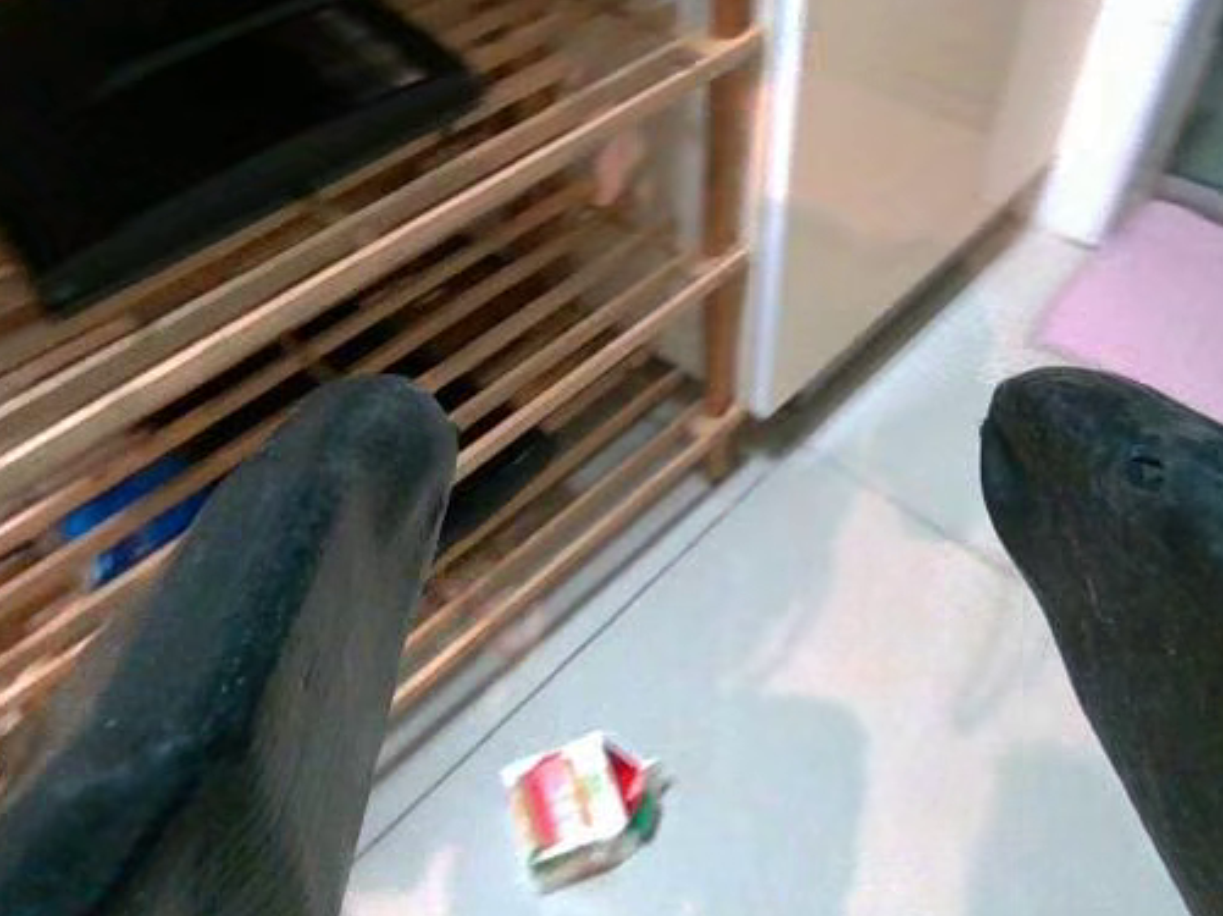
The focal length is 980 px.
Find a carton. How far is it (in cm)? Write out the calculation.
Pixel: (579, 807)
Opposite edges: (565, 742), (612, 868)
Apparent span = sqrt((612 - 565)^2 + (868 - 742)^2) = 134 px
Real span: about 9.6 cm
Depth = focal length * real span / apparent span = 980 * 9.6 / 134 = 70.2 cm
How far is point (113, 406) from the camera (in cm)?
42.8
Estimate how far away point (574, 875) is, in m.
0.706
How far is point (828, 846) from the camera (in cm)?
71.9
